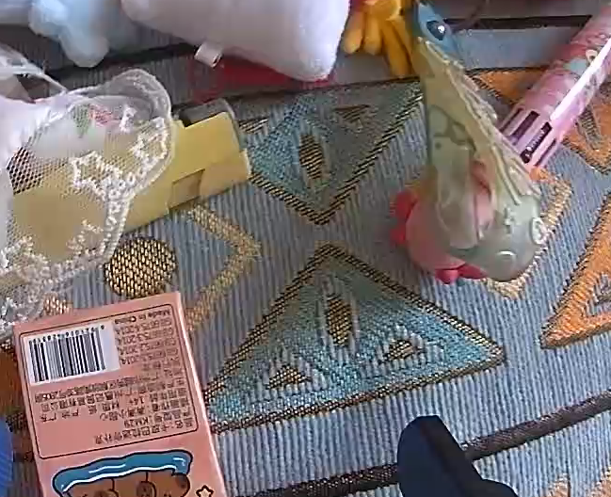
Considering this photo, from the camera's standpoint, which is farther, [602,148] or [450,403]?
[602,148]

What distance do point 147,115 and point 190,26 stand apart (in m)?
0.026

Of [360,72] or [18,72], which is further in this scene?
[360,72]

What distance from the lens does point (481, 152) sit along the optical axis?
0.396 ft

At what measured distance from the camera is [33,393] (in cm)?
11.1

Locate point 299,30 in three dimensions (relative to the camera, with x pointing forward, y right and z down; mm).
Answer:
(137, 0, -54)

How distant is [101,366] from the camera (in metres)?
0.115

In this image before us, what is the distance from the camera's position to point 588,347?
14.8cm

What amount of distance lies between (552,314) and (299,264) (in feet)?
0.233

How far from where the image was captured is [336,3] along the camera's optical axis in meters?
0.142

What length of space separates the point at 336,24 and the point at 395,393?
0.309 ft

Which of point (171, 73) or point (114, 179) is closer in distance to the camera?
point (114, 179)

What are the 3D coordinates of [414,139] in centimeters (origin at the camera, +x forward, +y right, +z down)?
(16.1, 3.1, -3.1)

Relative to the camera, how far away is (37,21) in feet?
0.430

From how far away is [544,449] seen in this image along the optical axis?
13.6 cm

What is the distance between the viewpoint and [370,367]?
139 millimetres

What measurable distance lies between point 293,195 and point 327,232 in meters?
0.013

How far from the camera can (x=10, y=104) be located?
105 millimetres

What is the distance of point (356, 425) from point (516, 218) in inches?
2.39

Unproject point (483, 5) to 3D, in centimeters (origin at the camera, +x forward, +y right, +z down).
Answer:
(17.2, 6.0, -7.8)

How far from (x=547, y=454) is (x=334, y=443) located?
0.189 feet
